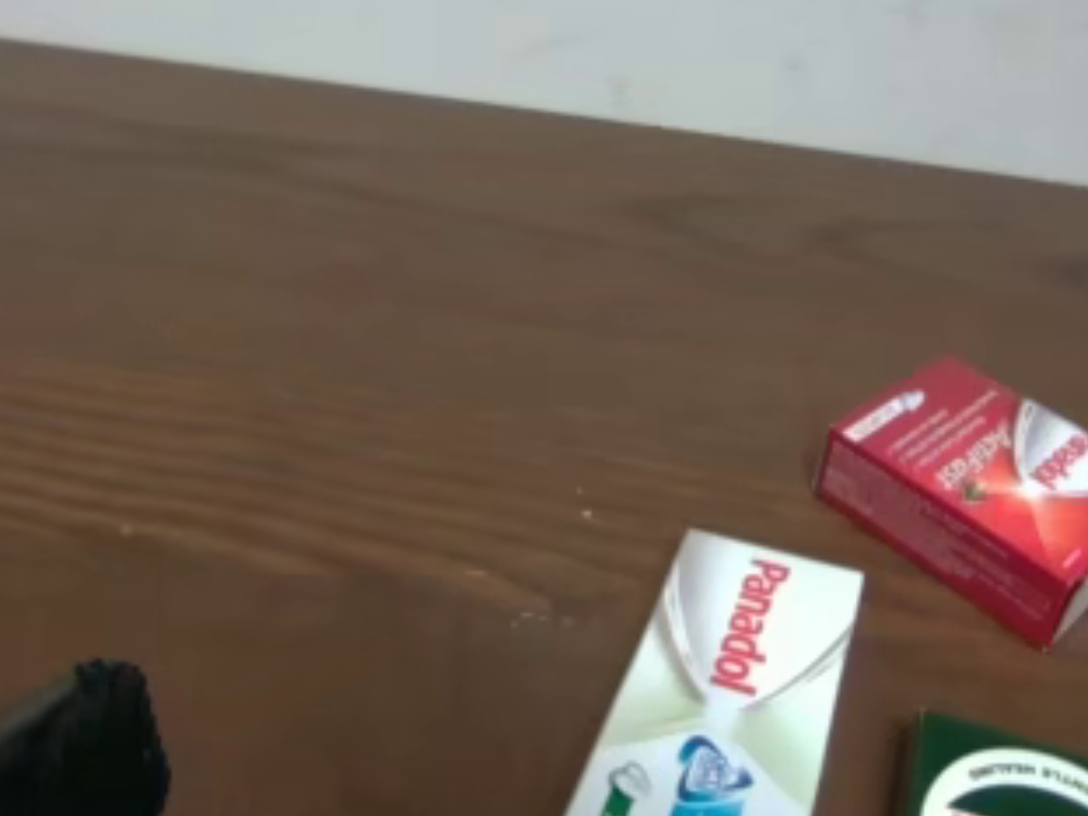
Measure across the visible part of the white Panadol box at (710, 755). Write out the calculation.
Real size ≈ 4.9 cm
Edges: (603, 732), (815, 779)
Apparent size = sqrt((815 - 603)^2 + (779 - 732)^2) = 217 px
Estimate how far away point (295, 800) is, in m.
0.264
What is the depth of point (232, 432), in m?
0.371
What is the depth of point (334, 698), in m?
0.289
